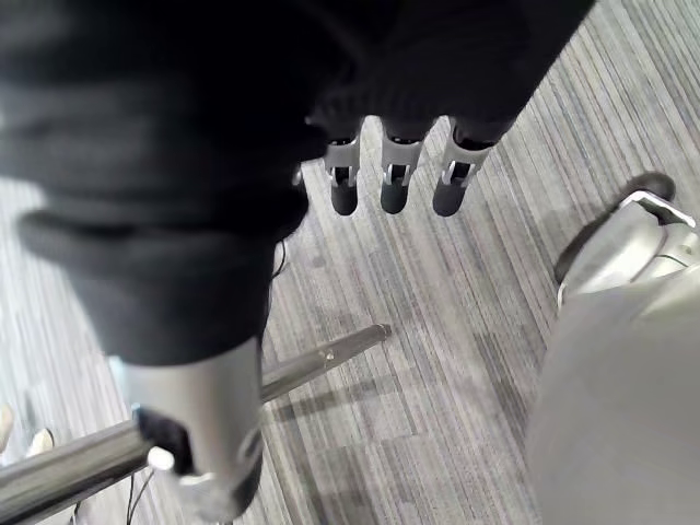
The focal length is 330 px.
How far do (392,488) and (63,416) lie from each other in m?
1.189

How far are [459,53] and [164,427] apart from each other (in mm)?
104

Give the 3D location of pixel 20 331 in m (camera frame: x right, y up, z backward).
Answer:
(-1.227, -0.219, -1.256)

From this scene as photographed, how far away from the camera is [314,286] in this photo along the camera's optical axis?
667mm

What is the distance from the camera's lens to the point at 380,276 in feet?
1.989

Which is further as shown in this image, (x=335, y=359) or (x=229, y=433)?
(x=335, y=359)

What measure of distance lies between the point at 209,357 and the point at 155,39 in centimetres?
5.5

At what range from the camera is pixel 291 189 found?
0.205 ft

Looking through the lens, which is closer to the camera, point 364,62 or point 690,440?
point 364,62

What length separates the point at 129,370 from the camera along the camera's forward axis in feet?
0.228

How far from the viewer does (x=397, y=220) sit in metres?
0.584

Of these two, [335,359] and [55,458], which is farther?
[335,359]

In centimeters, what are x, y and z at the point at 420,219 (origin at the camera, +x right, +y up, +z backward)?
(13.6, 9.5, -56.8)

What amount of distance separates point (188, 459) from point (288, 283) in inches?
24.33

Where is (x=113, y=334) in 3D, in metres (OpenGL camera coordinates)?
(-0.044, -0.011, -0.064)

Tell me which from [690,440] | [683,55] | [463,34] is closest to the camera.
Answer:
[463,34]

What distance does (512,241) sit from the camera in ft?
1.673

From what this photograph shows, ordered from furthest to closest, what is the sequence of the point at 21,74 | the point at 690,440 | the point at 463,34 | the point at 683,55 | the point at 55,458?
the point at 683,55
the point at 55,458
the point at 690,440
the point at 463,34
the point at 21,74

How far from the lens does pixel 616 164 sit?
45.0 cm

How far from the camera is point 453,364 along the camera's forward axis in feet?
1.845

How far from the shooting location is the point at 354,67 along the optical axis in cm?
6.3

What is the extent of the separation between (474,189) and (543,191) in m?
0.095

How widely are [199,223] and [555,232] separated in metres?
0.549
